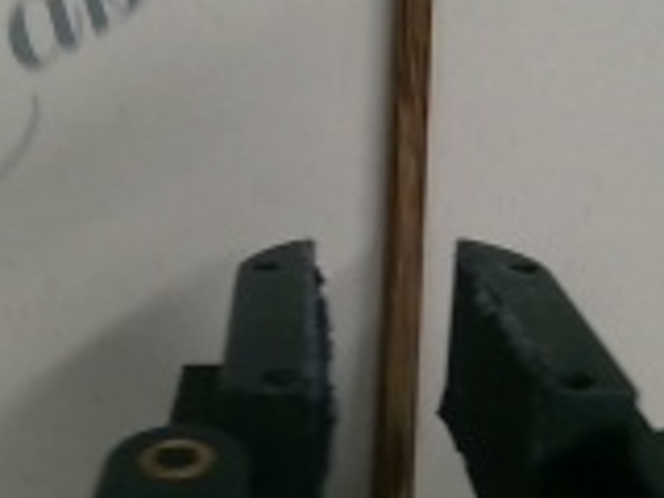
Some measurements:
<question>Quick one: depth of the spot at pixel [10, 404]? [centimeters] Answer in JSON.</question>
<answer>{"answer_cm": 11.9}</answer>
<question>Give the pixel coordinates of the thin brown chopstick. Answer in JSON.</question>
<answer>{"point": [396, 180]}</answer>
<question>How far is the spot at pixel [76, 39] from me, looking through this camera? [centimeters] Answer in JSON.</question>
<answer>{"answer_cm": 14.2}</answer>
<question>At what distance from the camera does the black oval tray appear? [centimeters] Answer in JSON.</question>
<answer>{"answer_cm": null}</answer>
